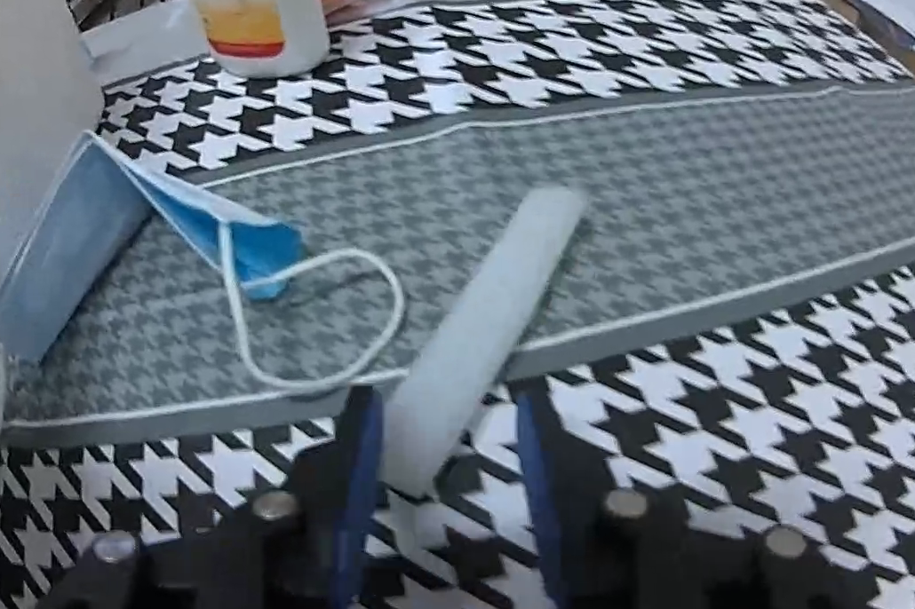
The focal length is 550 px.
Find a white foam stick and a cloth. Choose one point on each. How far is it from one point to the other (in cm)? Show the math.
White foam stick: at (464, 356), depth ≈ 14.3 cm
Cloth: at (898, 392), depth ≈ 12.9 cm
Gap in the image plane ≈ 14.5 cm
Depth gap = 14.3 - 12.9 = 1.4 cm
Total distance = sqrt(gap in the image plane^2 + depth gap^2) = sqrt(14.5^2 + 1.4^2) = 14.6 cm
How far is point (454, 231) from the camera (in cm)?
18.6
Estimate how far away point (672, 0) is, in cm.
30.5
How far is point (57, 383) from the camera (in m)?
0.155
